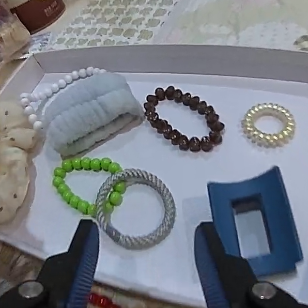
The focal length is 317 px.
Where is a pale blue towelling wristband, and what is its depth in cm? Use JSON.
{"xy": [88, 115], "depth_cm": 26.1}
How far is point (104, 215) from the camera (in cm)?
23.1
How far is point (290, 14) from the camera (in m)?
0.326
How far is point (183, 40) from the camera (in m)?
0.345
